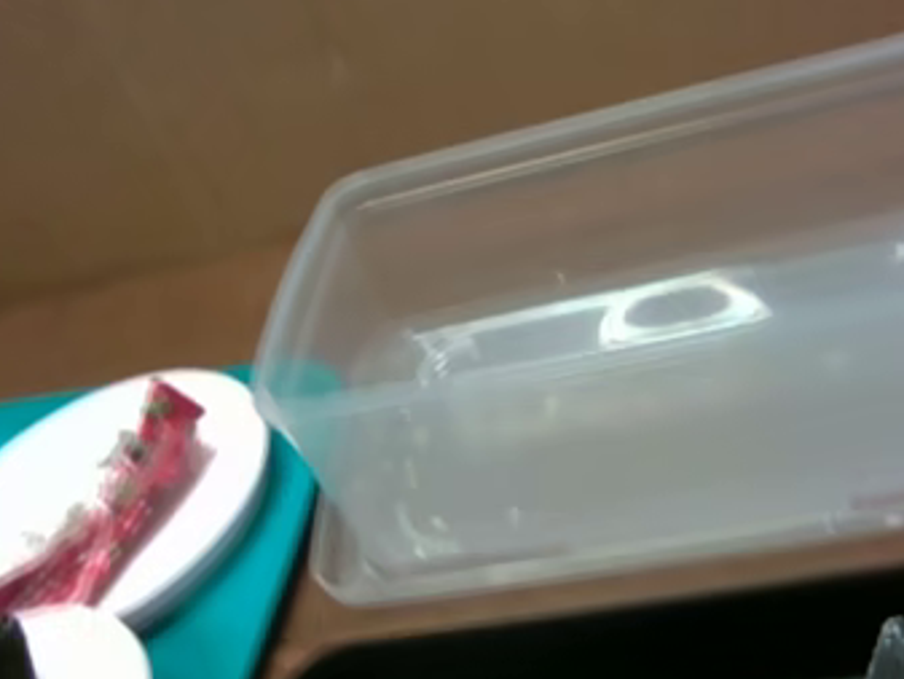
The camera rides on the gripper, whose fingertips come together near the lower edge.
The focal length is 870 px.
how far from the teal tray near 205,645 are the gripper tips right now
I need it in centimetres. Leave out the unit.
29.6
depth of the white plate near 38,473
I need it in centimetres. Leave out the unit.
48.2
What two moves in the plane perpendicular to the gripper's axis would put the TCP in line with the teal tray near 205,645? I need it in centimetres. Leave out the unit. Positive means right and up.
(-10.1, -19.0)
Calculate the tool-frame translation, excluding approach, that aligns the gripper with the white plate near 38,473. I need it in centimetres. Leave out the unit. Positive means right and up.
(-22.8, -19.4)
